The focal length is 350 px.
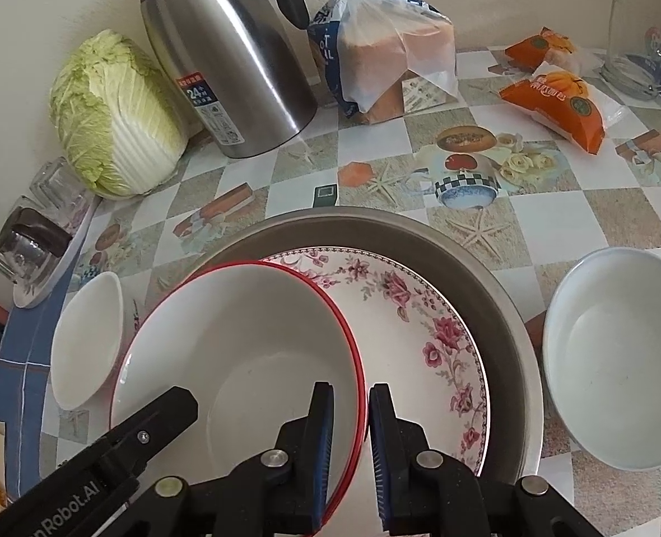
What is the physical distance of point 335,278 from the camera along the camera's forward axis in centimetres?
19.6

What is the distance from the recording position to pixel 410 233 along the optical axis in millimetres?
181

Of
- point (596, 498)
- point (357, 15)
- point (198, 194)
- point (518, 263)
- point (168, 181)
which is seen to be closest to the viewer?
point (596, 498)

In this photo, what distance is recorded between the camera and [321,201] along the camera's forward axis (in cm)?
28.4

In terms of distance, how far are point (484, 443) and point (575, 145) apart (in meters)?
0.272

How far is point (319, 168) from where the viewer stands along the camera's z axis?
1.008 ft

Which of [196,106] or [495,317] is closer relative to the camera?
[495,317]

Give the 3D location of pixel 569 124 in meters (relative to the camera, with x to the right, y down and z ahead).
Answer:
(0.201, -0.130, 0.224)

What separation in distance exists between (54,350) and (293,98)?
33.9 centimetres

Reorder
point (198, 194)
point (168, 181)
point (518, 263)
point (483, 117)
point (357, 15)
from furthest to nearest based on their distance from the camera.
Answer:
point (168, 181), point (198, 194), point (483, 117), point (357, 15), point (518, 263)

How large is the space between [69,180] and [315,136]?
42.6 cm

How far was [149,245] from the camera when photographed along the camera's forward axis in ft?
1.118

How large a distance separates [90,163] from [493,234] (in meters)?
0.405

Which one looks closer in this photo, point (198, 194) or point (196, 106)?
point (196, 106)

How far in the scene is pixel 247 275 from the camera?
13.7 cm

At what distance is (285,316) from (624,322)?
18.9cm

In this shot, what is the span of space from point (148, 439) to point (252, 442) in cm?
5.6

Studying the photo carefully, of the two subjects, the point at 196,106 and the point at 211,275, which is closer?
the point at 211,275

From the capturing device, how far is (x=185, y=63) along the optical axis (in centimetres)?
26.2

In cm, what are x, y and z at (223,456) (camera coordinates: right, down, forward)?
(-5.6, 9.4, 15.0)

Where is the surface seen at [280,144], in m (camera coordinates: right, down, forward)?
(-0.054, -0.135, 0.353)

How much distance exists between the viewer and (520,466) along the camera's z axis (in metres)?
0.103

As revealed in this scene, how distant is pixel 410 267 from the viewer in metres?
0.174
